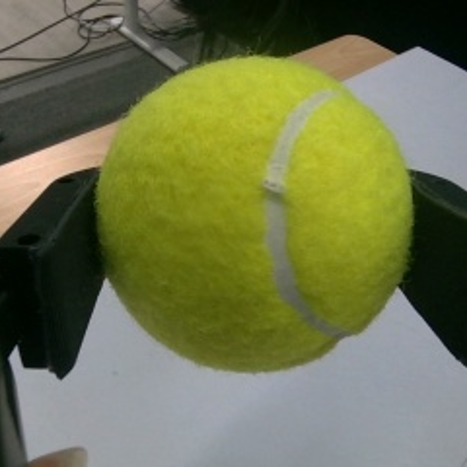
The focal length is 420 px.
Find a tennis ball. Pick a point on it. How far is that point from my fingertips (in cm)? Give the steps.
Where the fingertips would meet: pixel (238, 215), depth: about 10.8 cm
Tennis ball: pixel (255, 189), depth: about 7.4 cm
Ahead = object depth - fingertip depth = 7.4 - 10.8 = -3.4 cm
Right of the fingertips: about 0.2 cm
Down from the fingertips: about -0.3 cm
Distance = sqrt(ahead^2 + right^2 + down^2) = sqrt((-3.4)^2 + 0.2^2 + (-0.3)^2) = 3.4 cm
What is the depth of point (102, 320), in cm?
27.3
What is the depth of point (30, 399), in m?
0.238
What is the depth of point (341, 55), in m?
0.579
